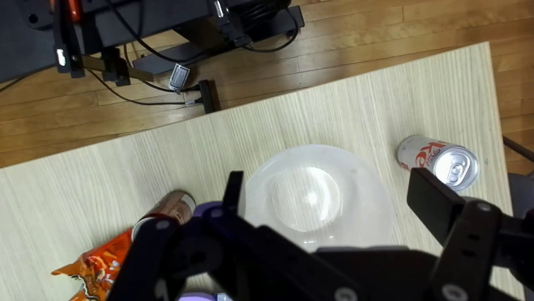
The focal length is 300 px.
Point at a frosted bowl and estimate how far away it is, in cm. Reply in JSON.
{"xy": [309, 200], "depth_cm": 47.2}
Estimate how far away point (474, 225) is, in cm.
9.6
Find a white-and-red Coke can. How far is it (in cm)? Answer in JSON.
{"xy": [421, 154], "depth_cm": 38.4}
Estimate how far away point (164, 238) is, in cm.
9.8
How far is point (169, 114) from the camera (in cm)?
119.6
